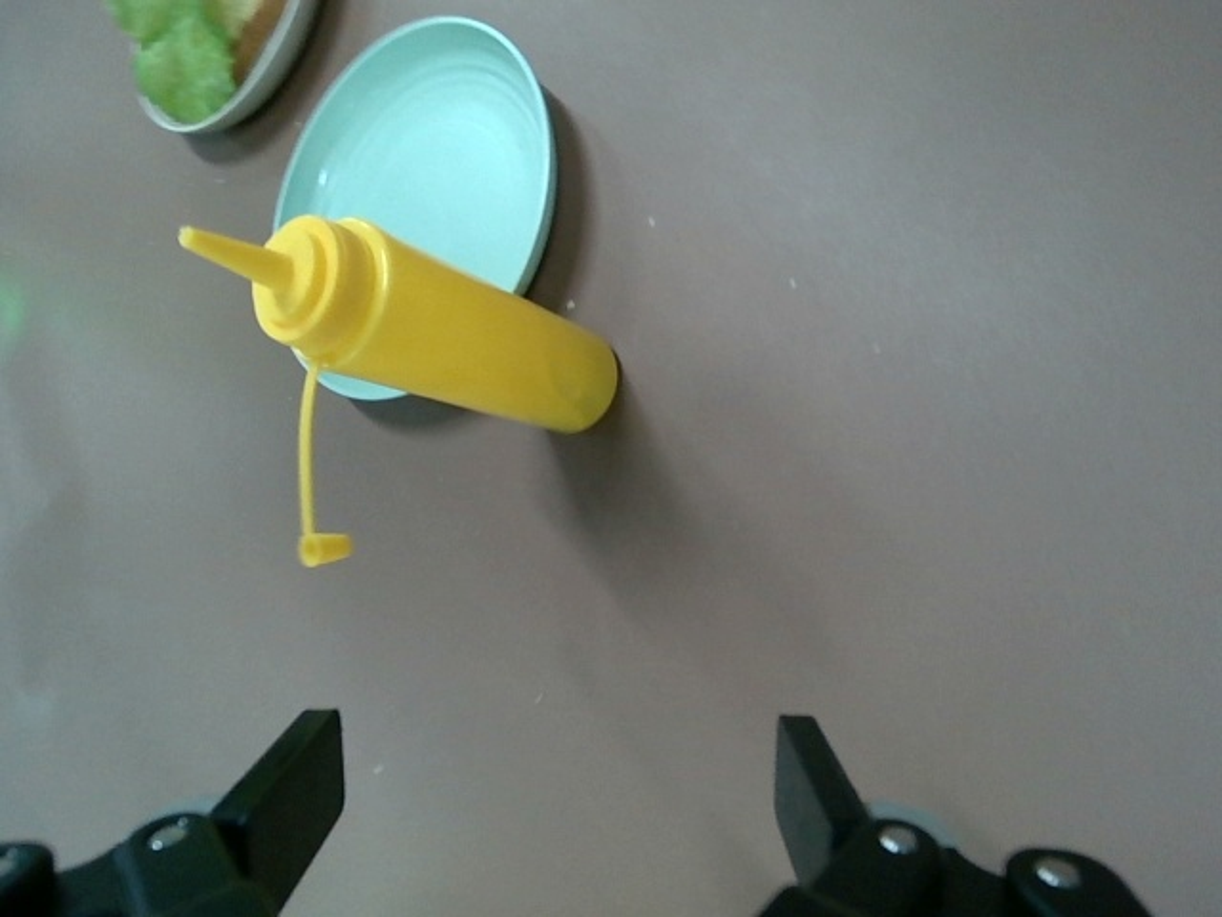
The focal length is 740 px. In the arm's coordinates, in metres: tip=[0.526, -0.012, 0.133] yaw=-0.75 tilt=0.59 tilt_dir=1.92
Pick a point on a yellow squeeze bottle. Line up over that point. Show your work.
Yellow squeeze bottle: at (371, 306)
Where the gripper would land: (768, 659)
Gap right in the picture: about -0.066 m
Gap up in the picture: about 0.111 m
Picture right, in the arm's axes = (cos(yaw), sin(yaw)) = (cos(-0.75), sin(-0.75)) = (0.732, -0.682)
Picture up, in the arm's axes = (-sin(yaw), cos(yaw)) = (0.682, 0.732)
Move = gap right * picture right + gap up * picture up = -0.066 * (0.732, -0.682) + 0.111 * (0.682, 0.732) = (0.027, 0.126) m
Target = tip + move = (0.526, -0.012) + (0.027, 0.126) = (0.553, 0.114) m
Distance to move = sqrt(0.027^2 + 0.126^2) = 0.129 m
Already lined up (within 0.02 m)? 0.129 >= 0.02, so no
